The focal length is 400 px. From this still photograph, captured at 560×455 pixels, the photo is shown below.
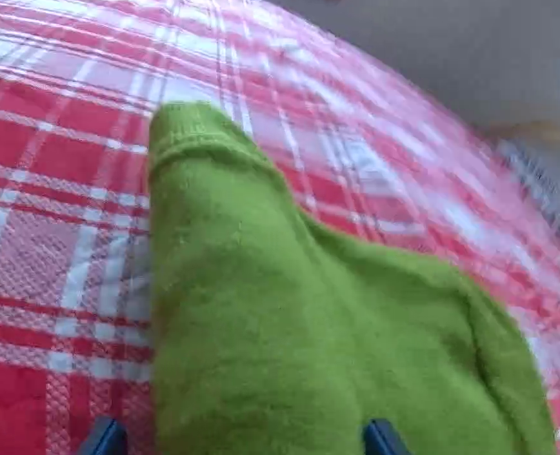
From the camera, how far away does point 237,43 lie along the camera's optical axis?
49.7 centimetres

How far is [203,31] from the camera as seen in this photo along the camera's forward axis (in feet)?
1.558

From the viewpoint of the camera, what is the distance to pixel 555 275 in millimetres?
638

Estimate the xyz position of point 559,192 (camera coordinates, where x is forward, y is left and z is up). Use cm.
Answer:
(118.1, -101.1, 19.4)

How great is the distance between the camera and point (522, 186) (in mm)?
1243

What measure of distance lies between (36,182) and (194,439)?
0.132 m

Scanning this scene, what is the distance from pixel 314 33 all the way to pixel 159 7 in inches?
22.05

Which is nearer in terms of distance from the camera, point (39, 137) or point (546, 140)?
point (39, 137)

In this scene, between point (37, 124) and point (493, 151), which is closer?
point (37, 124)

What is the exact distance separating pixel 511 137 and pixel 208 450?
6.339 feet

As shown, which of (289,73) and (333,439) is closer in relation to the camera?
(333,439)

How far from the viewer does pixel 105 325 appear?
0.403 ft

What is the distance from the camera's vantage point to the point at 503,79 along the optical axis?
206.5 centimetres

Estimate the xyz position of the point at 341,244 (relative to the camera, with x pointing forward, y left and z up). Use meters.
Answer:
(0.198, -0.031, -0.008)

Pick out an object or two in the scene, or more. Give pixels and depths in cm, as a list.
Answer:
- folded green knit sweater (283, 368): 10.1 cm

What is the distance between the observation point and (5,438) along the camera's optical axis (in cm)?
7.7

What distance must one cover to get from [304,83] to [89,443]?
0.484m

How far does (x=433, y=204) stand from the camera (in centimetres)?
41.7
